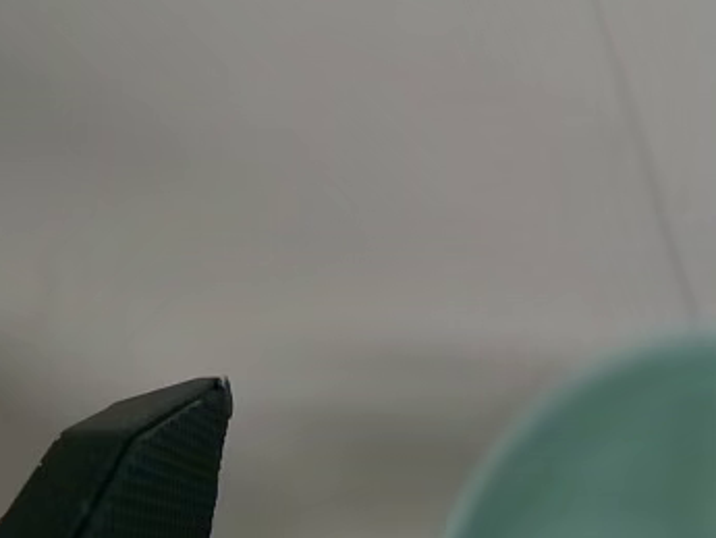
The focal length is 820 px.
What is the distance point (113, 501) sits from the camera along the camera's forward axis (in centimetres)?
7.0

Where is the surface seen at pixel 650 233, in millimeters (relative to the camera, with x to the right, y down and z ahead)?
(79, -10, 216)

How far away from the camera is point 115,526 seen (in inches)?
2.73

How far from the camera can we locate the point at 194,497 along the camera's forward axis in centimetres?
9.0

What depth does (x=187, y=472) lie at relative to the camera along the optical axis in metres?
0.09

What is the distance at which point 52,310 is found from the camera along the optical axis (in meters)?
0.15

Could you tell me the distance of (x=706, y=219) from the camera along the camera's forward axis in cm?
22.7

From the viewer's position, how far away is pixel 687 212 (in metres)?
0.23

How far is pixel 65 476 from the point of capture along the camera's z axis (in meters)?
0.07

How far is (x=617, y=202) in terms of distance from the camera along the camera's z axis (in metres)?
0.22
